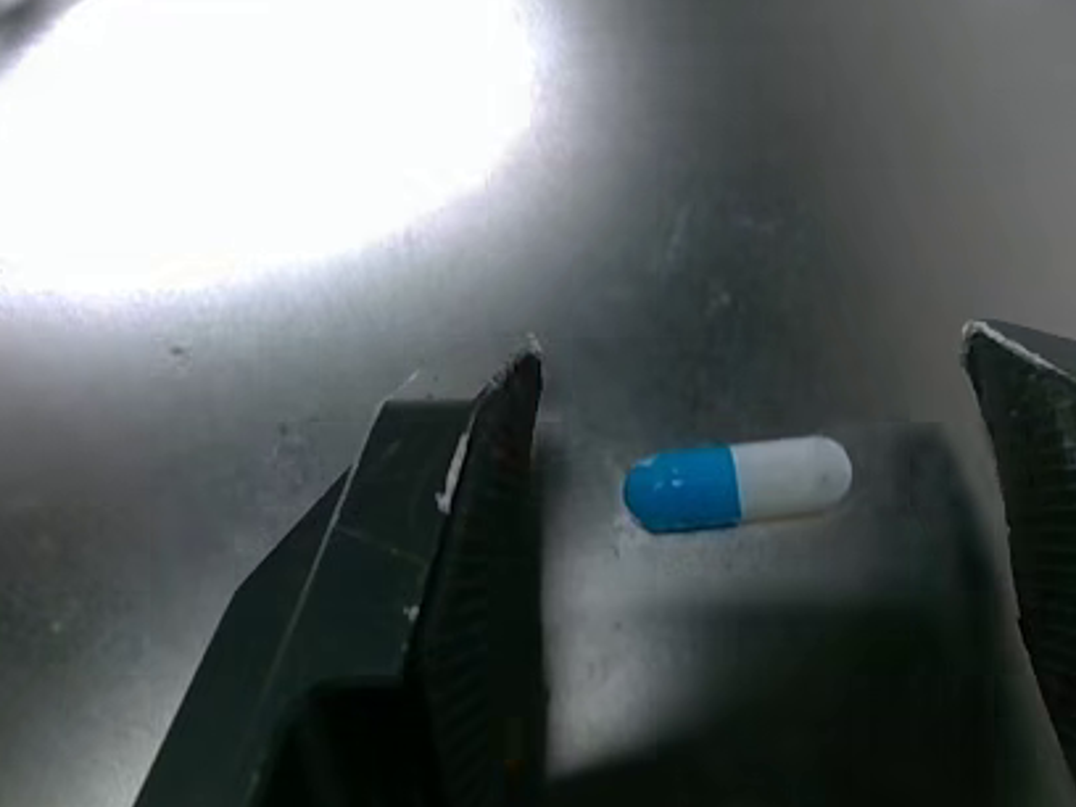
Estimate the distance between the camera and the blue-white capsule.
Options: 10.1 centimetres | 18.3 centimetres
10.1 centimetres
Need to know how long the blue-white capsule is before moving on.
2.3 centimetres
